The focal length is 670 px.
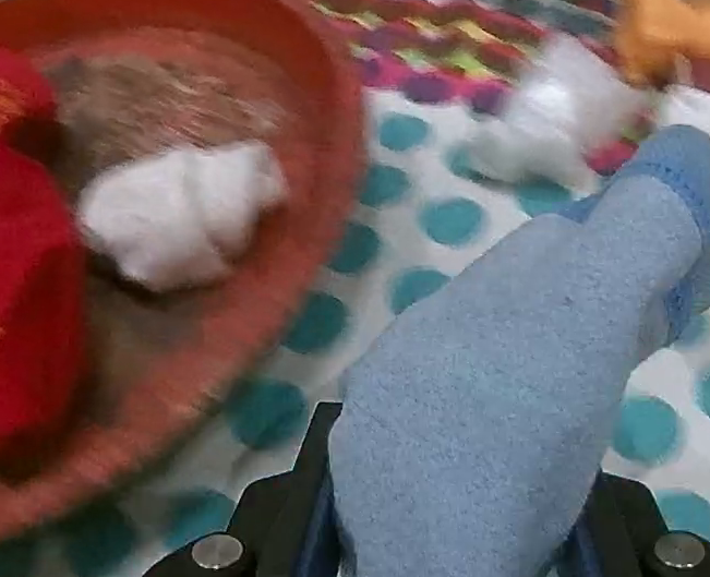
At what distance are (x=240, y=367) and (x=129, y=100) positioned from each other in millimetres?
199

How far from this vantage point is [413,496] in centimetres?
8.0

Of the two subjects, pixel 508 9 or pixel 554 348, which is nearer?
pixel 554 348

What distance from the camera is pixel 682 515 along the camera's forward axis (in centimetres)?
16.7

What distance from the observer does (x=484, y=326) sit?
0.09 metres

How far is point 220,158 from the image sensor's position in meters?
0.23

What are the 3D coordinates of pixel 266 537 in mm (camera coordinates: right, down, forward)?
(-12, 32, 83)

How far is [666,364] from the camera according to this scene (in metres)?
0.20

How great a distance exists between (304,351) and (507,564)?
144 millimetres

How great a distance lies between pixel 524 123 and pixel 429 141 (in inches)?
2.08

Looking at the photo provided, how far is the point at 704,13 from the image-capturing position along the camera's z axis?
263 millimetres

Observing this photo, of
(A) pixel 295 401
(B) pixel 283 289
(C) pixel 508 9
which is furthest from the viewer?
(C) pixel 508 9

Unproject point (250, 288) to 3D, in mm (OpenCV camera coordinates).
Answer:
(-36, 0, 230)

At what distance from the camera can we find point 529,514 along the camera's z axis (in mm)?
77

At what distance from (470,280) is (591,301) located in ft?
0.07

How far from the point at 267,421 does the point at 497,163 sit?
0.12 m

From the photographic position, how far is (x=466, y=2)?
34.3cm

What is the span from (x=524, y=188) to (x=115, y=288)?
6.28 inches

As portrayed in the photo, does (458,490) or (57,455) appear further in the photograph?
(57,455)

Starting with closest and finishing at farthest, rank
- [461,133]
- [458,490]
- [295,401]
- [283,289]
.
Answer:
[458,490], [283,289], [295,401], [461,133]

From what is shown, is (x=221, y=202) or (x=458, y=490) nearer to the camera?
(x=458, y=490)

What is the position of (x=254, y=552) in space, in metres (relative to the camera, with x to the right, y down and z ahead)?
(-0.013, 0.034, 0.081)

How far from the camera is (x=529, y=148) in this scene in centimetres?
23.4
